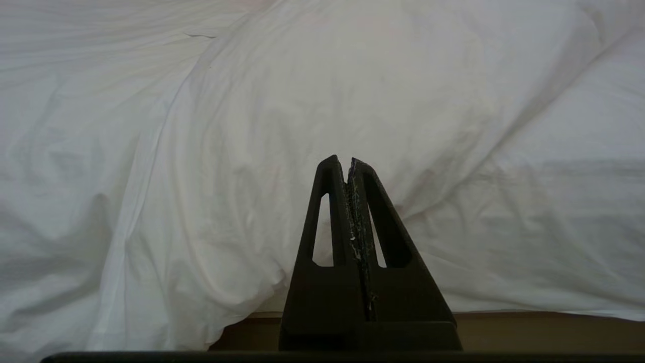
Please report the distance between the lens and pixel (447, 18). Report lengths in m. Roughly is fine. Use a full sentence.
The estimated depth of pixel (447, 18) from the camera is 0.36 meters.
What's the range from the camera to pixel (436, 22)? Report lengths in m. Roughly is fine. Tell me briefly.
Pixel (436, 22) is at a depth of 0.36 meters.
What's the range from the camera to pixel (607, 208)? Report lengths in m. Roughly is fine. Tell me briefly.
The depth at pixel (607, 208) is 0.34 meters.
